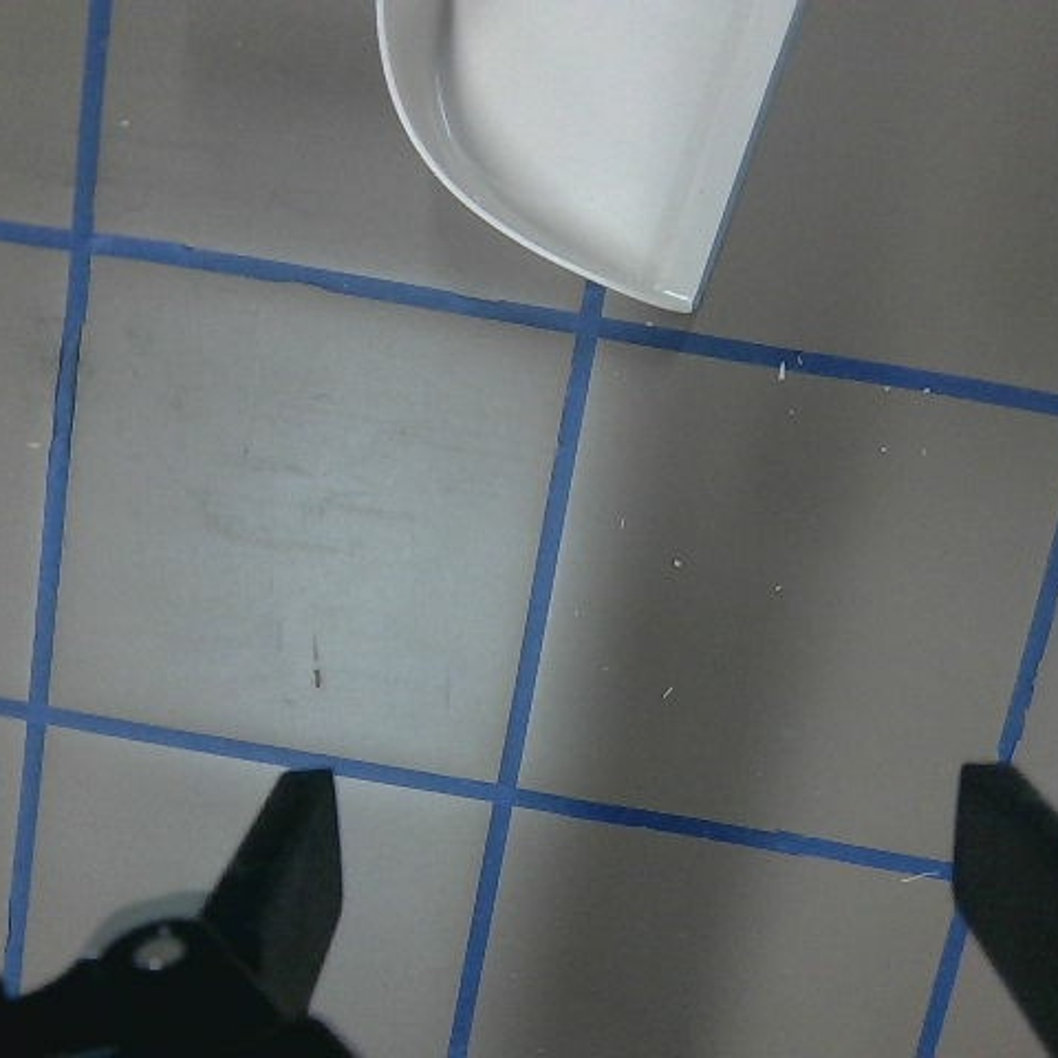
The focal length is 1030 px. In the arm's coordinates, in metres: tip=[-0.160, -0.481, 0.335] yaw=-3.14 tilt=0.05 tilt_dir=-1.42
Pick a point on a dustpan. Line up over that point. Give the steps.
Dustpan: pixel (576, 120)
Going straight down, the gripper lands at: (619, 498)
Error right in the picture ~ -0.018 m
Error up in the picture ~ 0.171 m
Picture right, in the arm's axes = (cos(yaw), sin(yaw)) = (cos(-3.14), sin(-3.14)) = (-1.000, -0.002)
Picture up, in the arm's axes = (-sin(yaw), cos(yaw)) = (0.002, -1.000)
Move = error right * picture right + error up * picture up = -0.018 * (-1.000, -0.002) + 0.171 * (0.002, -1.000) = (0.018, -0.171) m
Target = tip + move = (-0.160, -0.481) + (0.018, -0.171) = (-0.142, -0.652) m
Distance to move = sqrt(0.018**2 + (-0.171)**2) = 0.172 m
Lined up before the move (within 0.02 m)? 0.172 >= 0.02, so no
